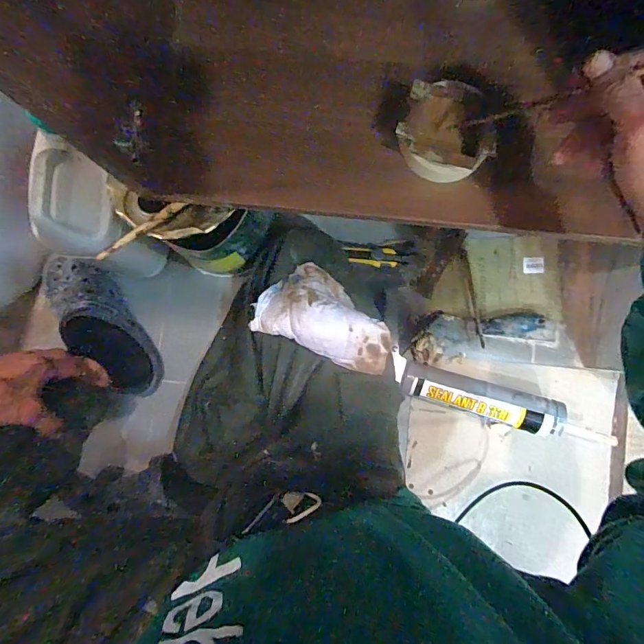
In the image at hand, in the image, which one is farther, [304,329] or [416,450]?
[416,450]

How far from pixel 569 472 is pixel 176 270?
2.266 feet

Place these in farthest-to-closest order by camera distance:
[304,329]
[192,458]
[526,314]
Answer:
[526,314], [192,458], [304,329]

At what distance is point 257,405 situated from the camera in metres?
0.560

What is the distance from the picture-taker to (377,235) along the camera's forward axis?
0.647 metres

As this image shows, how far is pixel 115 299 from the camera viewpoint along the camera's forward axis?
62.2cm

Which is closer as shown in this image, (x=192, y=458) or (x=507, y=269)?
(x=192, y=458)

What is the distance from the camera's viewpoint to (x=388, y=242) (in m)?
0.651

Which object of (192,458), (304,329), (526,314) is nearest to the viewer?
(304,329)

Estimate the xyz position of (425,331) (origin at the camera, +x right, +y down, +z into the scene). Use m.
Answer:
(0.157, 0.014, 0.632)

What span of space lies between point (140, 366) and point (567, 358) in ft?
2.199

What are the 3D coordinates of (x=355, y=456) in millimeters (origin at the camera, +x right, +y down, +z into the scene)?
(40, 161, 498)

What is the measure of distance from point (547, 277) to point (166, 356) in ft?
2.032

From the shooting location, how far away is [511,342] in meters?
0.655

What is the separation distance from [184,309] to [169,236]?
23.9 cm

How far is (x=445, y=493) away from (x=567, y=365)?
27.7cm

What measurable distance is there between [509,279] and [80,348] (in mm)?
661

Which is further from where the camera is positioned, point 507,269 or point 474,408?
point 507,269

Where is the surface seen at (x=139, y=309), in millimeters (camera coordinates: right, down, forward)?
(-283, -20, 645)

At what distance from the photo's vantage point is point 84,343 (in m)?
0.599

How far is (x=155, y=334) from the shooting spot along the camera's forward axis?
2.164ft

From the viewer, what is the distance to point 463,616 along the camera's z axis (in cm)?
36.2

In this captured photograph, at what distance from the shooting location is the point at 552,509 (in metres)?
0.630
